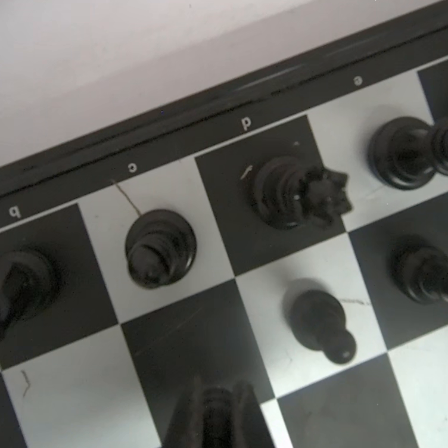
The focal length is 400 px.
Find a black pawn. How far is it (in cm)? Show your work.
Location: (316, 316)
Edges: (297, 339), (345, 319)
Span in pixels = sqrt((345 - 297)^2 + (339 - 319)^2) = 52 px
True span: about 1.5 cm
Depth = focal length * true span / span in pixels = 400 * 1.5 / 52 = 11.5 cm
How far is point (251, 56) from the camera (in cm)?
13.9
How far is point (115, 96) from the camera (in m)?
0.137
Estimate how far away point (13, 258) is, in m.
0.107
